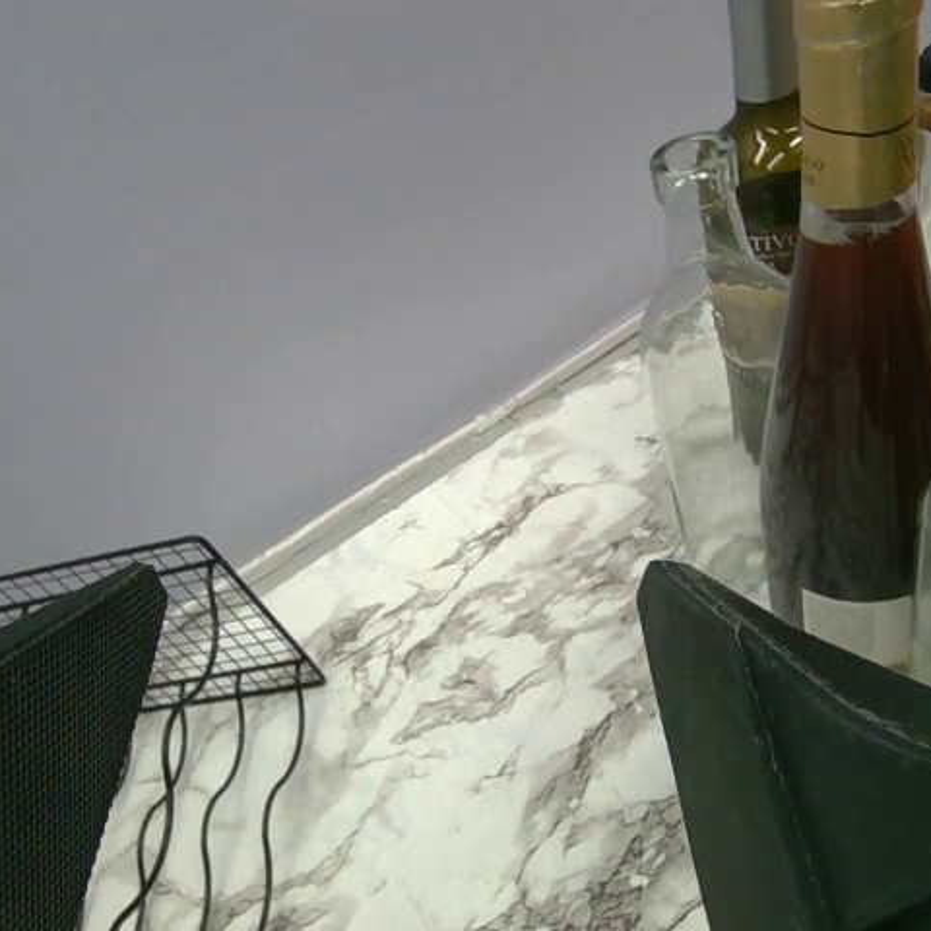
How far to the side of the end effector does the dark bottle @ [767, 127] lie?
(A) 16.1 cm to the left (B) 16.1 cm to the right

B

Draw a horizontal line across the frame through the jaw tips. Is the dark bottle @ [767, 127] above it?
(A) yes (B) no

A

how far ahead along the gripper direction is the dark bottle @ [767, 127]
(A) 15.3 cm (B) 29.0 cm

B

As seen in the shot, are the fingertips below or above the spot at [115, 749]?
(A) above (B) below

A

